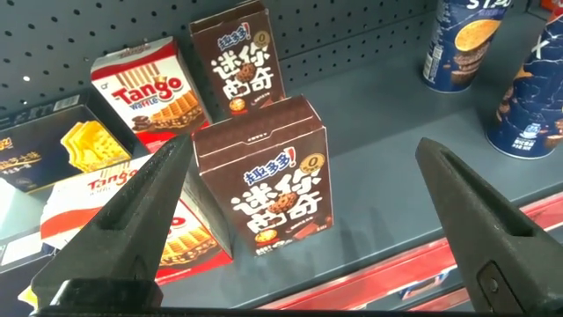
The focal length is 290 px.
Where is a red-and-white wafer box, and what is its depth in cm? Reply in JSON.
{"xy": [142, 78], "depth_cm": 33.8}
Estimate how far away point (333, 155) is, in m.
0.382
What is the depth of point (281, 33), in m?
0.411
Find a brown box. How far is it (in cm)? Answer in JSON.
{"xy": [260, 151], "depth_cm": 19.6}
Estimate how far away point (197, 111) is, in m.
0.398
